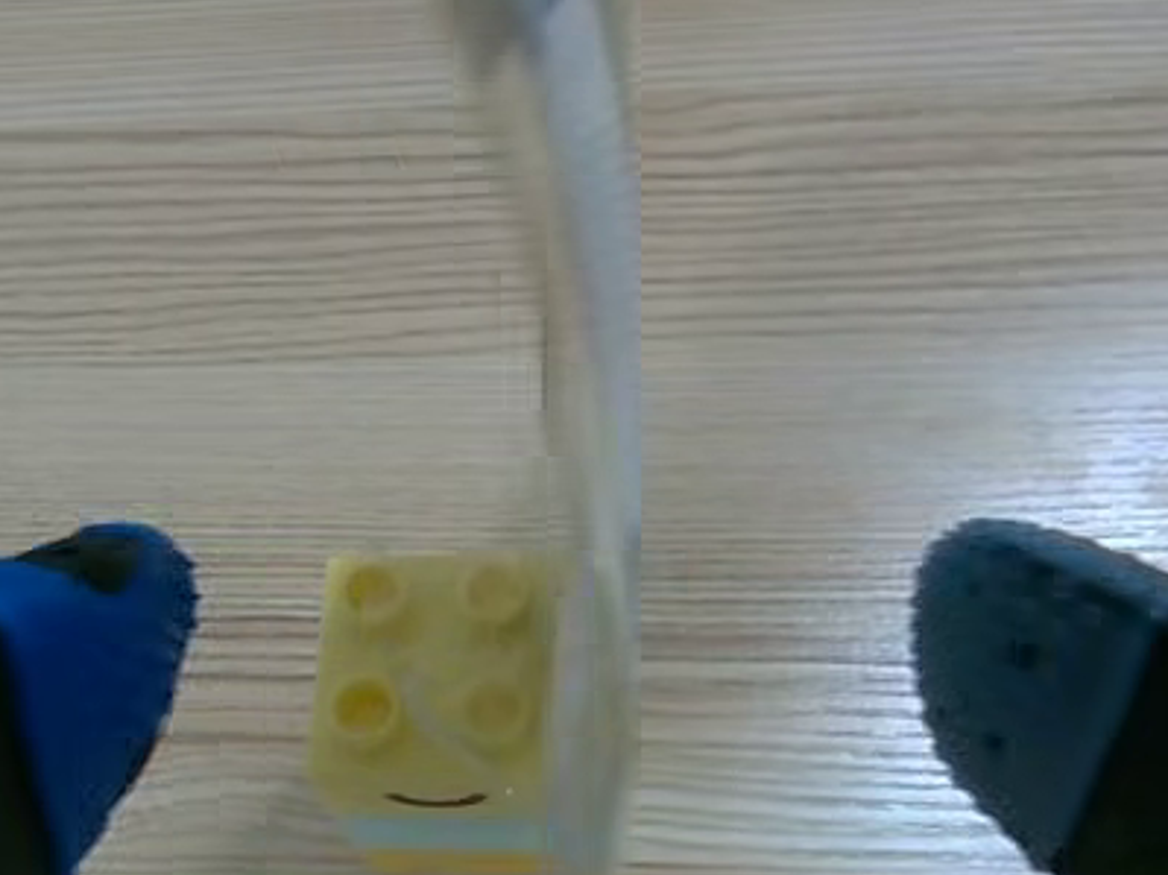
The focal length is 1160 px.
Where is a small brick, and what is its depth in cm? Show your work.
Position in the image: (431, 712)
Endpoints: (315, 704), (549, 715)
Span in pixels = sqrt((549 - 315)^2 + (715 - 704)^2) = 234 px
Actual span: about 3.4 cm
Distance = focal length * actual span / span in pixels = 1160 * 3.4 / 234 = 16.9 cm
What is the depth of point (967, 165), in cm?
27.2
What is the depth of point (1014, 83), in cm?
28.3
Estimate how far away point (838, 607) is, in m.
0.22
